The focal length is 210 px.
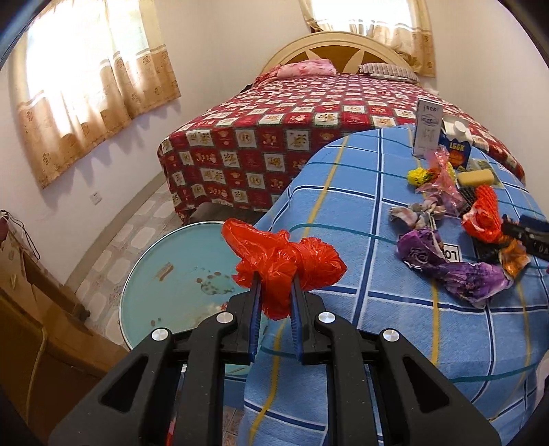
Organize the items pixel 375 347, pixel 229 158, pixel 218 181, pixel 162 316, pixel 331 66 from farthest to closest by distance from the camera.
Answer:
1. pixel 331 66
2. pixel 218 181
3. pixel 229 158
4. pixel 162 316
5. pixel 375 347

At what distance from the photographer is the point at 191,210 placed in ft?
4.095

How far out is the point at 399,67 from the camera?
143.2cm

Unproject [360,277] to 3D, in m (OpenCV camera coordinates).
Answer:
(0.085, 0.051, 0.193)

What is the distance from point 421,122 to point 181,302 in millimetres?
587

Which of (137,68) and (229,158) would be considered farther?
(137,68)

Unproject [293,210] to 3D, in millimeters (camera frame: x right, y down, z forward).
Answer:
(26, -21, 298)

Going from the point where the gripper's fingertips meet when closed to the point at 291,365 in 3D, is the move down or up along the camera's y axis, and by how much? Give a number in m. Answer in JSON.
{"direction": "down", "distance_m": 0.111}

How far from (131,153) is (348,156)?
178.2 centimetres

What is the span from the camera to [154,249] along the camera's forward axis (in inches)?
11.78

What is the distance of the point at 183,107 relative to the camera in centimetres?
185.2

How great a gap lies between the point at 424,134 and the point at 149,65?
209.9 cm

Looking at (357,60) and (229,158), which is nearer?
(229,158)

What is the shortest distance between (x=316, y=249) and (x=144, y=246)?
1.402 metres

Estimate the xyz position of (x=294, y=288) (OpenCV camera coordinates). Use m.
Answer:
(0.010, 0.030, 0.099)

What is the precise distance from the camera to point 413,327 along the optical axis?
0.464 ft

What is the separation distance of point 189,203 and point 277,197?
0.501 m

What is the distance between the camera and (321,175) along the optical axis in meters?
0.335

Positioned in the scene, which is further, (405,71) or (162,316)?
(405,71)

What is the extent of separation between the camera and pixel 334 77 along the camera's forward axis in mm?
1600

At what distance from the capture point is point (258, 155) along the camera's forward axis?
790mm

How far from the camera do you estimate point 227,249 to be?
33.8 cm

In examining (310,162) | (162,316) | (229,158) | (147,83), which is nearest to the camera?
(162,316)

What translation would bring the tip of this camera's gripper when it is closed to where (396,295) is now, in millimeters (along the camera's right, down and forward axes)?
(116, 32, 39)

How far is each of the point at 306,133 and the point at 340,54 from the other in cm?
204.6

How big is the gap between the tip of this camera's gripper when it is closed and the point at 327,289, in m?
0.085

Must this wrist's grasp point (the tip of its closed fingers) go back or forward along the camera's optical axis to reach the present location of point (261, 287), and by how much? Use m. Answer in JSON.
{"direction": "back", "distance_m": 0.030}
